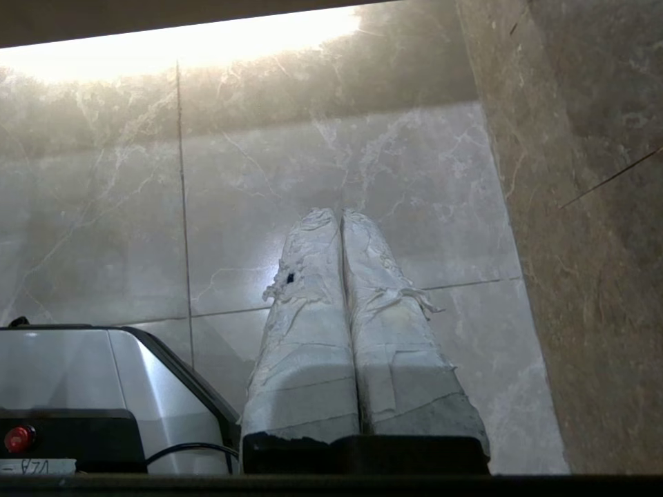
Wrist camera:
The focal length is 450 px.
What's the distance to the red button at (x=18, y=437) from the camera position? Round it. Say it as you would aloud. -> forty-six centimetres
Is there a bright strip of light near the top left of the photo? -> Yes, there is.
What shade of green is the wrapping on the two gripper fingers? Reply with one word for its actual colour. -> White
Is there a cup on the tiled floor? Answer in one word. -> No
